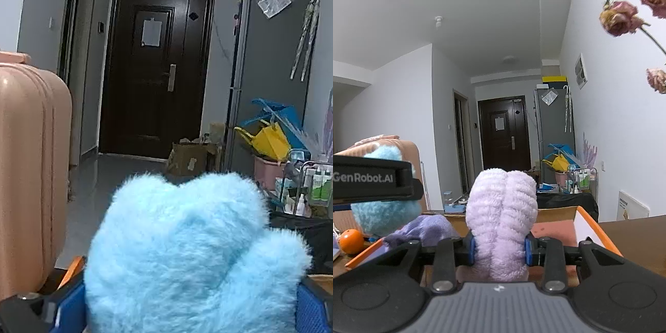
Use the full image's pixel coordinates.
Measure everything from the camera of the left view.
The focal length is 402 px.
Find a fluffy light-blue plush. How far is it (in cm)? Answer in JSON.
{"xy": [189, 275], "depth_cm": 12.5}
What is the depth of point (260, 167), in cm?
265.0
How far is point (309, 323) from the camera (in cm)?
11.5
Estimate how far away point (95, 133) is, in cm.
460.8
